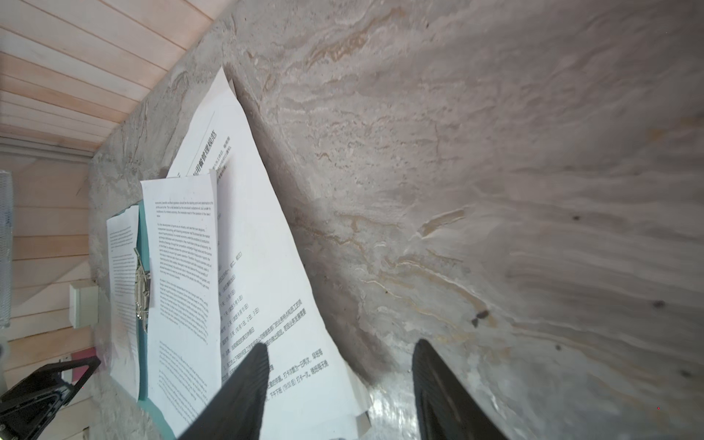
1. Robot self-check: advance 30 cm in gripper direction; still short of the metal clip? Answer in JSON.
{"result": false}
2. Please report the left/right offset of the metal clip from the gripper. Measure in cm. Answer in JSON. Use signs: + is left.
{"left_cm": 27.9}
